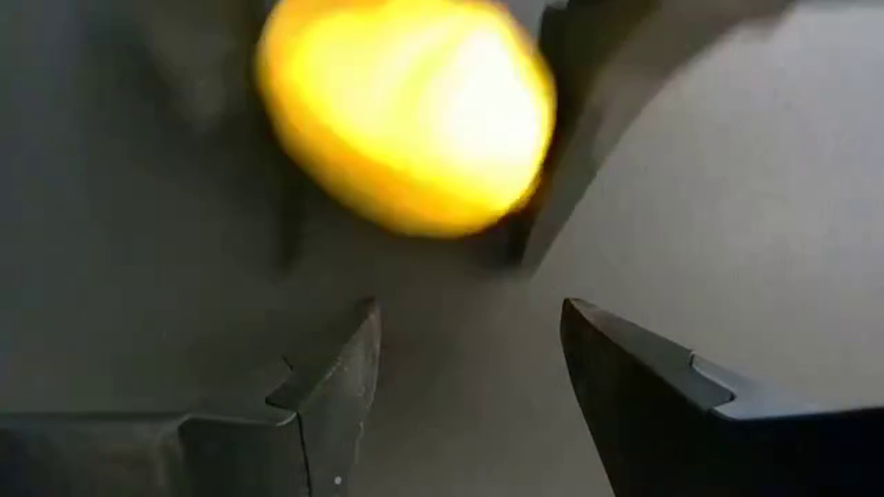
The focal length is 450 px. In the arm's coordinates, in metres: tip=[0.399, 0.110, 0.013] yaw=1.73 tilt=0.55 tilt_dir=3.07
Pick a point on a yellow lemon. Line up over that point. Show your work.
Yellow lemon: pixel (406, 82)
Where the gripper would land: (459, 322)
Error right in the image ≈ -0.021 m
Error up in the image ≈ 0.046 m
Image right, in the arm's axes = (cos(yaw), sin(yaw)) = (cos(1.73), sin(1.73)) = (-0.159, 0.987)
Image up, in the arm's axes = (-sin(yaw), cos(yaw)) = (-0.987, -0.159)
Move = error right × image right + error up × image up = -0.021 × (-0.159, 0.987) + 0.046 × (-0.987, -0.159) = (-0.042, -0.028) m
New position = tip + move = (0.399, 0.110) + (-0.042, -0.028) = (0.357, 0.082) m
Length of the move = √((-0.042)² + (-0.028)²) = 0.050 m
Lined up before moving (within 0.02 m)? 0.050 ≥ 0.02, so no
